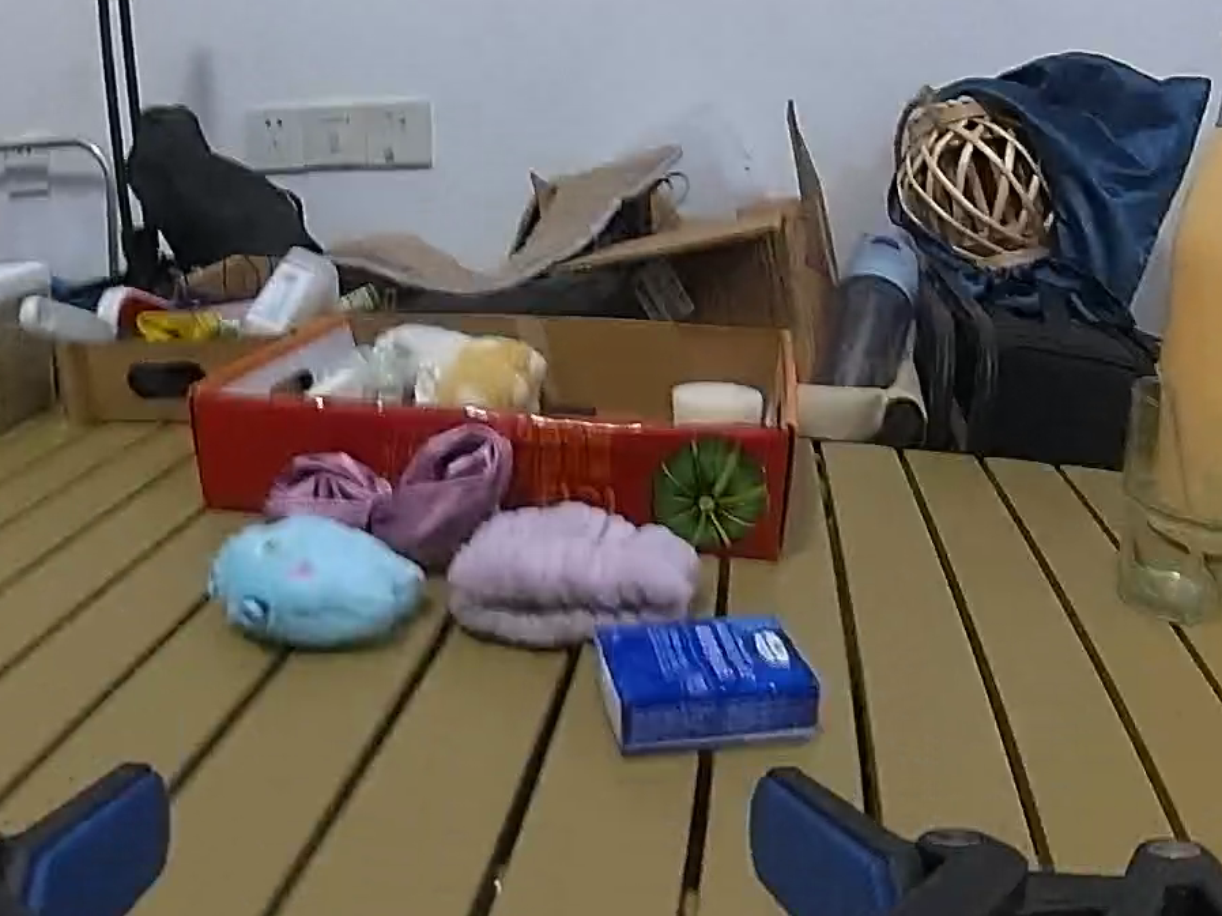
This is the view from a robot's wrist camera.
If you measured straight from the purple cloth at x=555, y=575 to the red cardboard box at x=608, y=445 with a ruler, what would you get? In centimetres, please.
9.9 cm
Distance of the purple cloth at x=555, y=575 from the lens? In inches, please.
16.5 in
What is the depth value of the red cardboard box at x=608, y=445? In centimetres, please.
49.0 cm
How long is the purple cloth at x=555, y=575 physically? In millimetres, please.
107 mm
